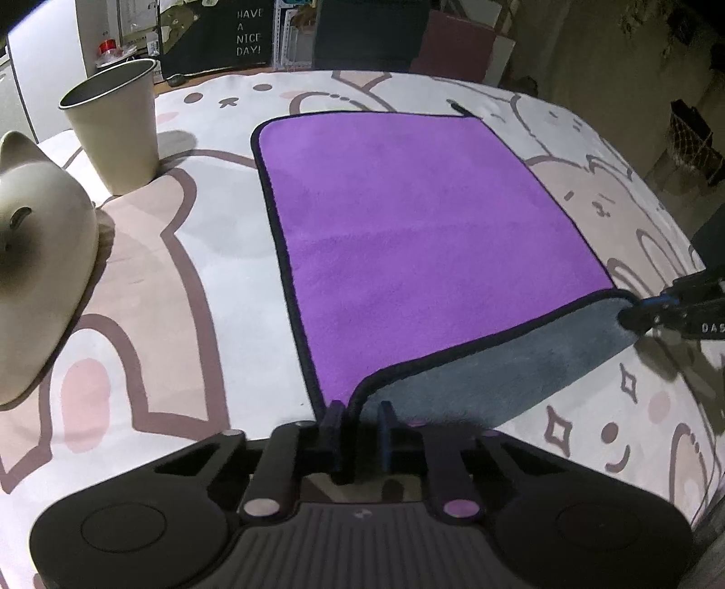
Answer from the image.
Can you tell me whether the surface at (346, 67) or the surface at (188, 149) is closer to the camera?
The surface at (188, 149).
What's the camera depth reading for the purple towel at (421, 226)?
24.4cm.
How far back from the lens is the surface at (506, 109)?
42.6cm.
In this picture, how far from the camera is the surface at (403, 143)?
29.8cm.
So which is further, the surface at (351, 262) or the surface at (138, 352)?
The surface at (351, 262).
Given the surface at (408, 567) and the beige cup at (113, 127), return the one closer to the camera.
The surface at (408, 567).
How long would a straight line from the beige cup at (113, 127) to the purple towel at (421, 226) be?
25.0cm.
